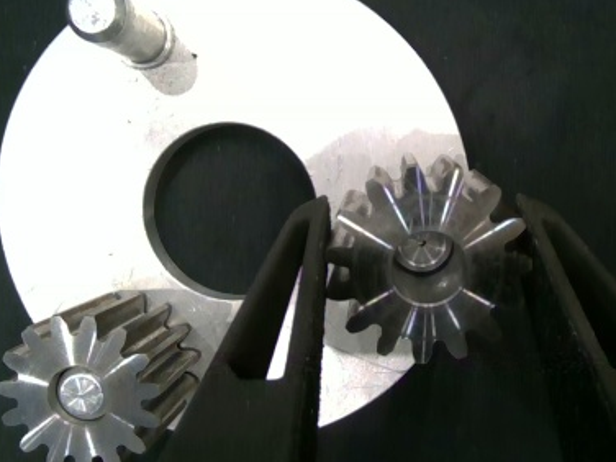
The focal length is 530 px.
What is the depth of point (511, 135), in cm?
15.3
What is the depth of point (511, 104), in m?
0.152
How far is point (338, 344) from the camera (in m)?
0.155
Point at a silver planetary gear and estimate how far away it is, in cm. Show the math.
Location: (100, 387)
Endpoints: (70, 310), (126, 449)
Apparent size = √((126 - 70)² + (449 - 310)²) = 150 px
Real size ≈ 3.8 cm
Distance from the camera = focal length × real size / apparent size = 530 × 3.8 / 150 = 13.4 cm
